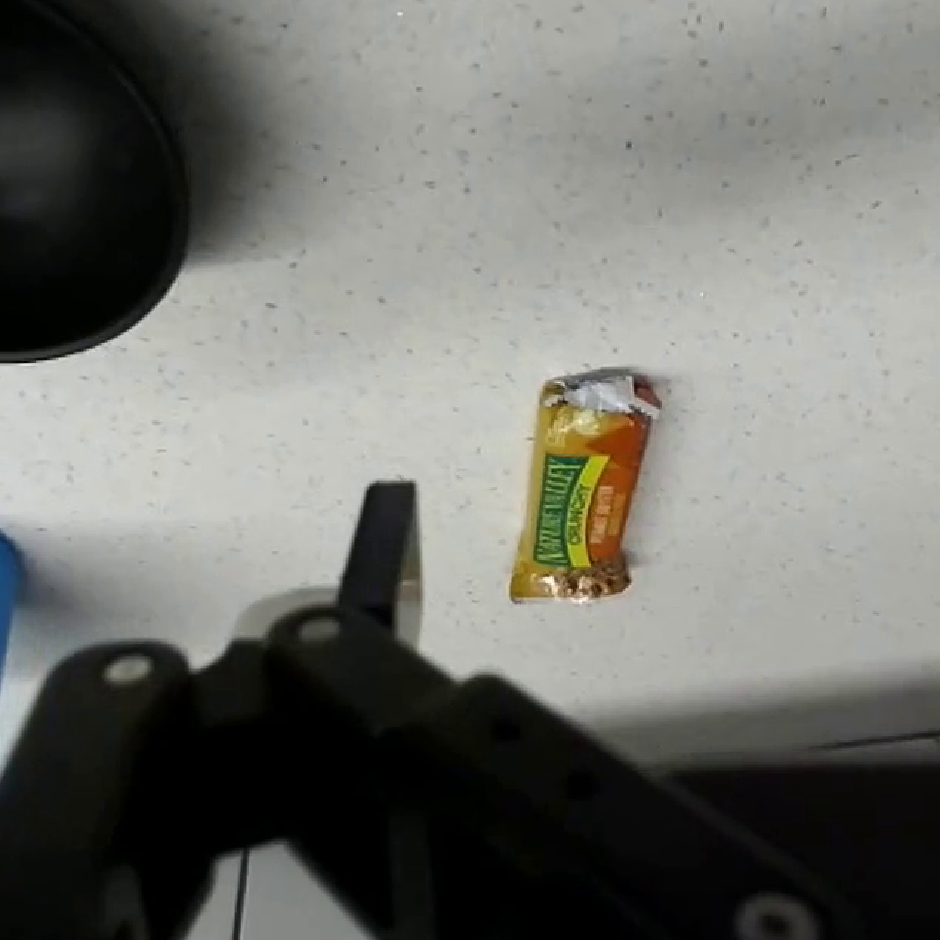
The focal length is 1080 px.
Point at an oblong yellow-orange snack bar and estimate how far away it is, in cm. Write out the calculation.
Pixel: (598, 404)
Edges: (530, 479), (631, 495)
Size in the image = √((631 - 530)² + (495 - 479)²) = 102 px
Physical size ≈ 4.0 cm
Distance = focal length · physical size / size in the image = 1080 · 4.0 / 102 = 42.4 cm
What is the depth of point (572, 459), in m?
0.412
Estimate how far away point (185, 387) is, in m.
0.408
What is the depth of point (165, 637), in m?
0.518
